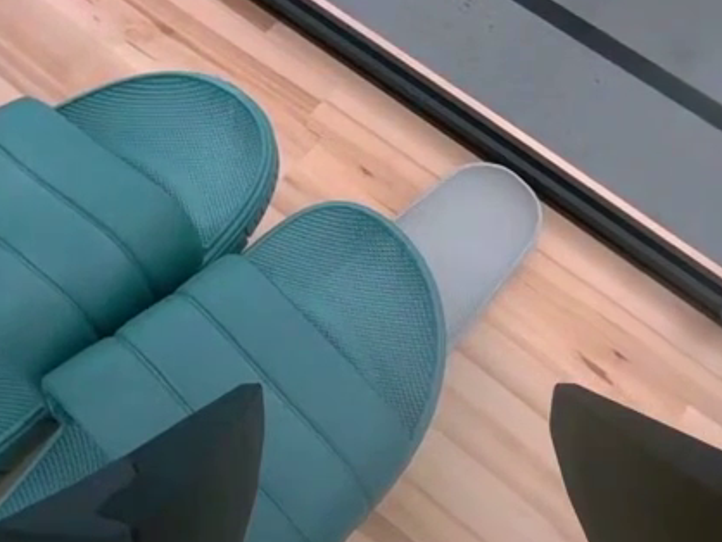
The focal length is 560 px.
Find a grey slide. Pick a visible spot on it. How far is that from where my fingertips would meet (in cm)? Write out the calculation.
Where the fingertips would meet: at (419, 401), depth: about 10.9 cm
Grey slide: at (468, 223), depth: about 38.3 cm
Ahead = object depth - fingertip depth = 38.3 - 10.9 = 27.4 cm
Right of the fingertips: about 6.1 cm
Down from the fingertips: about -7.5 cm
Straight-line distance = sqrt(ahead^2 + right^2 + down^2) = sqrt(27.4^2 + 6.1^2 + (-7.5)^2) = 29.1 cm
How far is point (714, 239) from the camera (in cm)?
135.5
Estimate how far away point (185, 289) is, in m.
0.18
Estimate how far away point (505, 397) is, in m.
0.38
